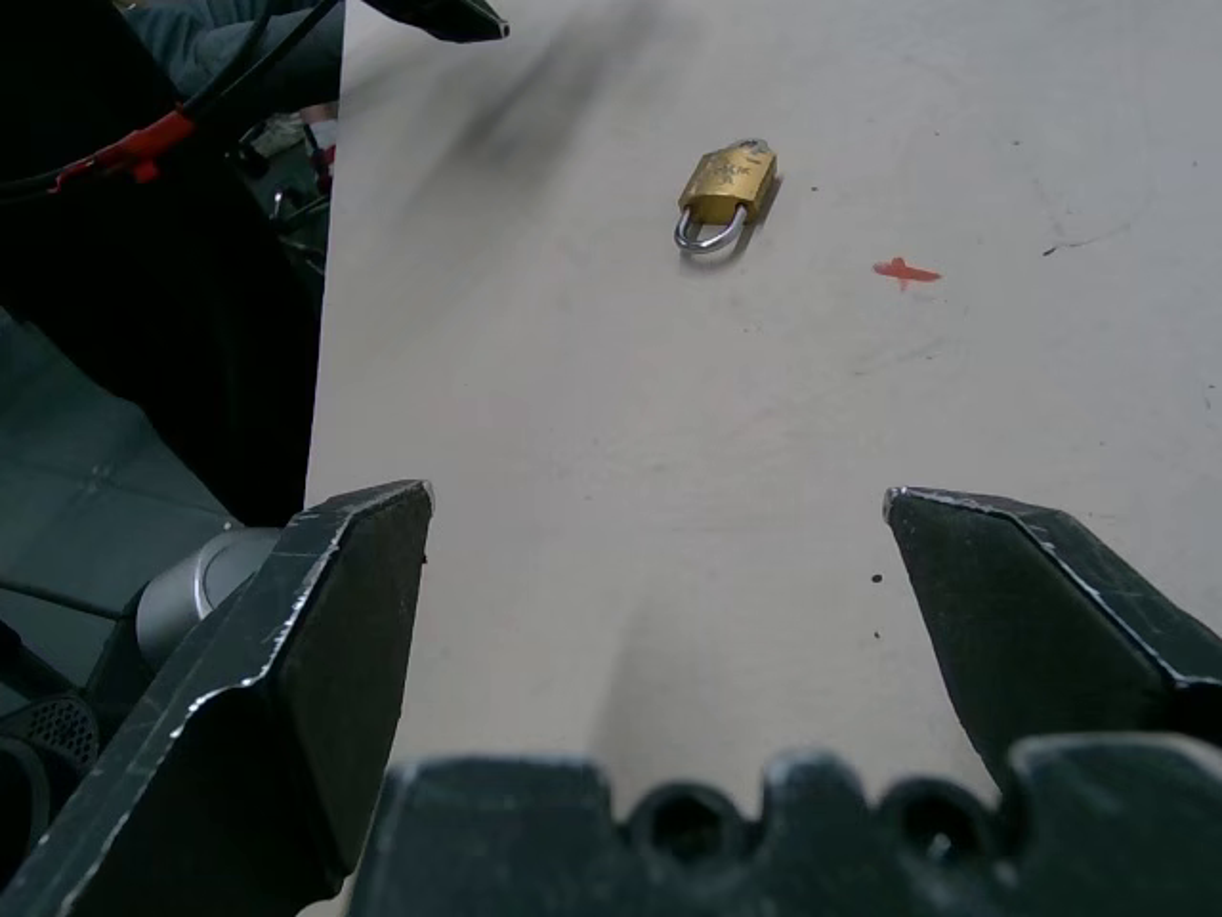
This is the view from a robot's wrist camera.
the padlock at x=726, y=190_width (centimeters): 2.4
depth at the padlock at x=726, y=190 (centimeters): 22.2
